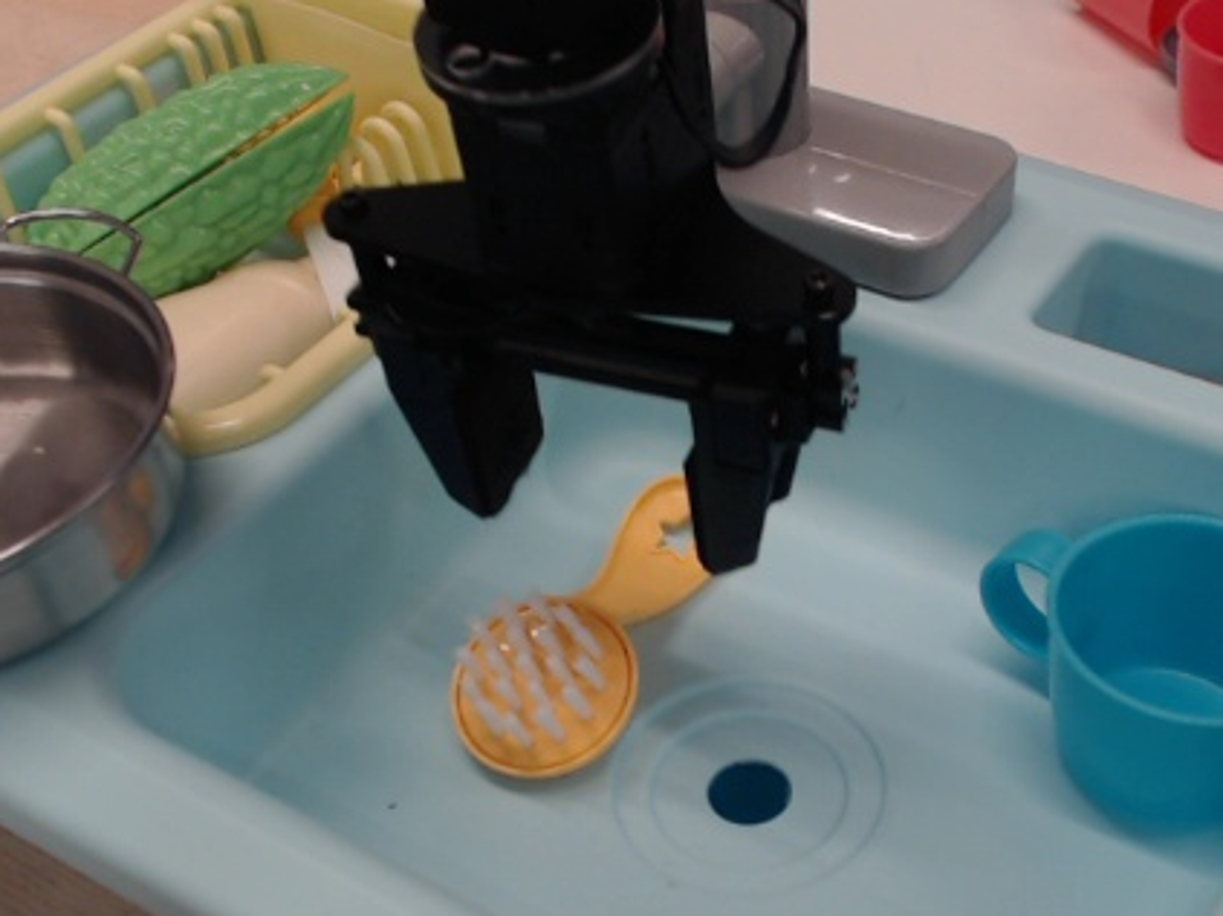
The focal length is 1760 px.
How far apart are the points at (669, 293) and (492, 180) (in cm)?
3.5
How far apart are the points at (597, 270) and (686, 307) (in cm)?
1.7
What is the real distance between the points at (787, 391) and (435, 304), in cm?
7.0
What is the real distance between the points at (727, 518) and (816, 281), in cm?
5.3
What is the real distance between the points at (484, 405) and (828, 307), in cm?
8.4
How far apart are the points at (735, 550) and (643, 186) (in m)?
0.076
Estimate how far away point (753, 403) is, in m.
0.308
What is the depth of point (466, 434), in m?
0.346
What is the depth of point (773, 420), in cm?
31.4
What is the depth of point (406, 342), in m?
0.328
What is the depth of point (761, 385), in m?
0.309
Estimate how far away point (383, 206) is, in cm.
32.6
